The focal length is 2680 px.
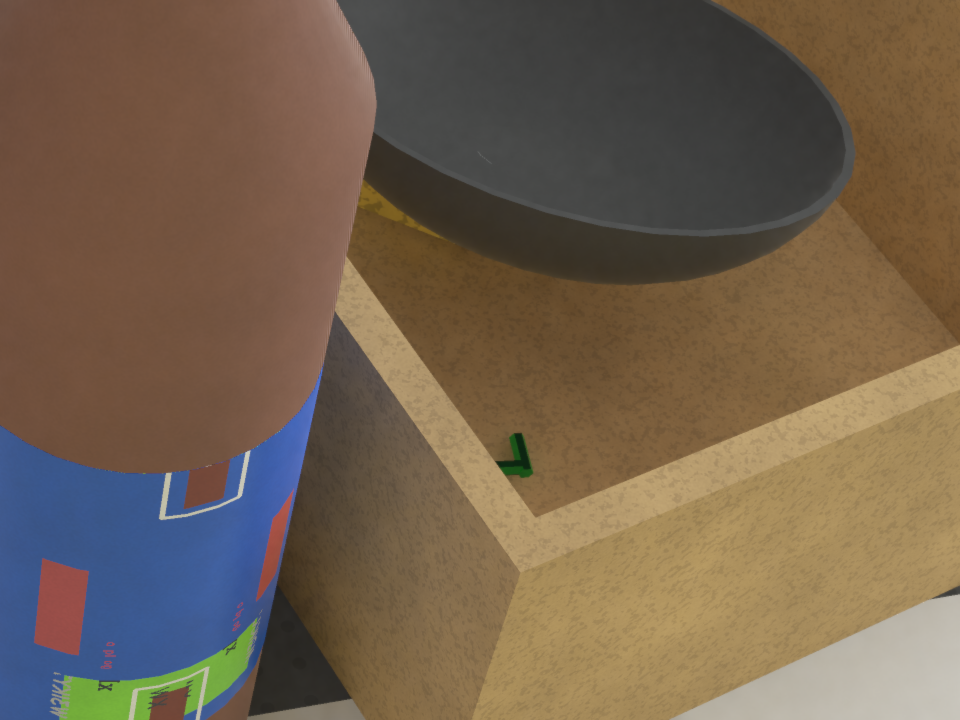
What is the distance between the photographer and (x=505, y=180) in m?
0.804

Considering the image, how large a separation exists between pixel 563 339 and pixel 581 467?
0.165 ft

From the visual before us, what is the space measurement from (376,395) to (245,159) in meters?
0.151

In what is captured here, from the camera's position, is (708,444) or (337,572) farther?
(708,444)

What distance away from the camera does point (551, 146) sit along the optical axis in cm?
82.9

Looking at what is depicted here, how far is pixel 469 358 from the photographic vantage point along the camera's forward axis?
82.9cm

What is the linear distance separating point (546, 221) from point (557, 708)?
129mm

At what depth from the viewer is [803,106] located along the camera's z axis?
2.693 feet

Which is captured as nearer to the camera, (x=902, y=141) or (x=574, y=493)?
(x=574, y=493)

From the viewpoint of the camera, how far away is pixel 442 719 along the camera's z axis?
2.289ft

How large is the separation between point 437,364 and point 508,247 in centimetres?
10.4

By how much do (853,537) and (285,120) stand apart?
0.265 meters

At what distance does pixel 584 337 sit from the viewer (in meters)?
0.843

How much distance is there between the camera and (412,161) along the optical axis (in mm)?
718

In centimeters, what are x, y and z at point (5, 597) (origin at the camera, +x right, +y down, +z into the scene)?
(-11.2, 5.6, 63.5)

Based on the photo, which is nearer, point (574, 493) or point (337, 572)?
point (337, 572)

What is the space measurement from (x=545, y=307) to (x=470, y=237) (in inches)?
4.68

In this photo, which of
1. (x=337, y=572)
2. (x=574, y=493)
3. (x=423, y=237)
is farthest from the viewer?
(x=423, y=237)

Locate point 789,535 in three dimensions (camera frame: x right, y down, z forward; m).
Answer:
(0.082, 0.046, 0.707)

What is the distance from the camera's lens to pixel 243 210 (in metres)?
0.532

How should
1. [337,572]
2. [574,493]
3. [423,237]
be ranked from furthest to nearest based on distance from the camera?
[423,237] → [574,493] → [337,572]

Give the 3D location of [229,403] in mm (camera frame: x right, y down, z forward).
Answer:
(-54, 9, 578)

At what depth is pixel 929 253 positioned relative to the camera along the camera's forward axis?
86.9cm
